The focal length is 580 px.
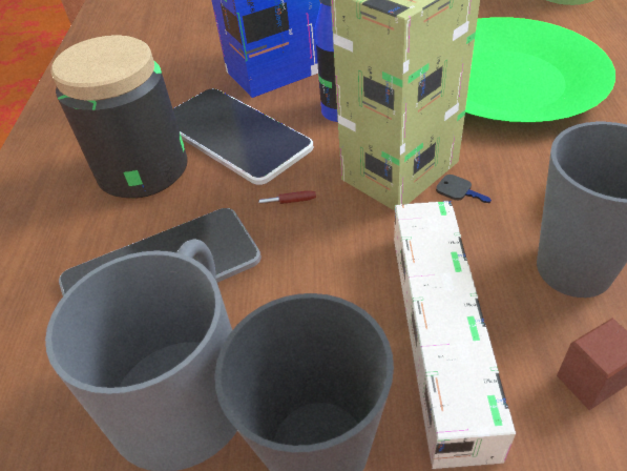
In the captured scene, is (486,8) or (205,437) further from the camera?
(486,8)

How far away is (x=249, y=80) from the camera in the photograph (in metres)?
0.605

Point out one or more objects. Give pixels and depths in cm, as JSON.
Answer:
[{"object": "box", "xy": [403, 73], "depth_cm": 38.9}, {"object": "phone", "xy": [239, 136], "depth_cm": 56.2}, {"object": "jar", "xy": [121, 115], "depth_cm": 45.6}, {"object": "plate", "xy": [535, 72], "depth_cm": 61.0}]

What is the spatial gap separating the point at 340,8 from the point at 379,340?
0.235 meters

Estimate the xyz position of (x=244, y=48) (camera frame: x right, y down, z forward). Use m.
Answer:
(-0.069, -0.186, 0.579)

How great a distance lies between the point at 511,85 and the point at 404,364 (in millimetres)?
353

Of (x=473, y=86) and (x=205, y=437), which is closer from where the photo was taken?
(x=205, y=437)

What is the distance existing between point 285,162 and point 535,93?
27.2cm

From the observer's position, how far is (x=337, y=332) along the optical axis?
0.322 metres

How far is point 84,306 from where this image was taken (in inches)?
13.36

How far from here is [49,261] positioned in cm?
47.9

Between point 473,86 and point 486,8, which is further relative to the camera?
point 486,8

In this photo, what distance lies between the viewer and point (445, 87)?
17.32 inches

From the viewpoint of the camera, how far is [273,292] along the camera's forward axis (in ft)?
1.436

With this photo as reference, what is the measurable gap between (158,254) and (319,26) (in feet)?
0.927

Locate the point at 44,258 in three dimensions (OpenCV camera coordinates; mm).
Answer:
(-218, 18, 482)

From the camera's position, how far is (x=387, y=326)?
408 millimetres

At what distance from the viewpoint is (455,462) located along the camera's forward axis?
331mm
